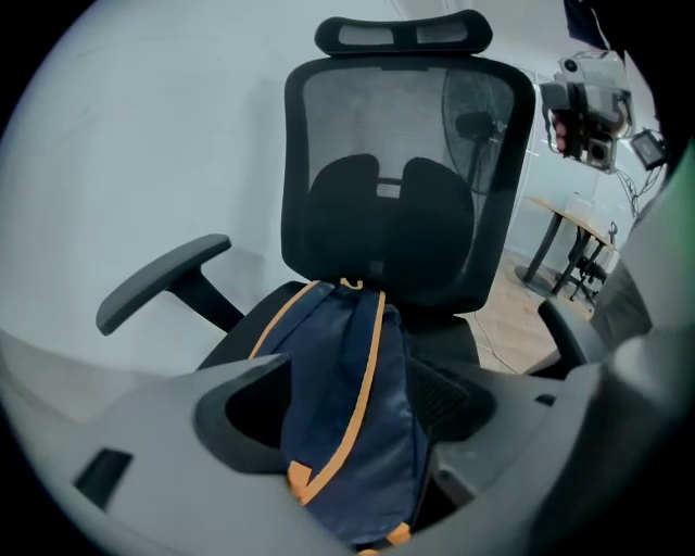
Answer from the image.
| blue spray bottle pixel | Not in view. |
| the surface at (392, 349)-the surface at (429, 227) closer to camera | The surface at (392, 349). |
| lens-to-backpack distance | 13.6 cm. |
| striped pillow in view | No. |
| spatial distance the surface at (418, 379) to the surface at (298, 305) | 25.7 cm. |
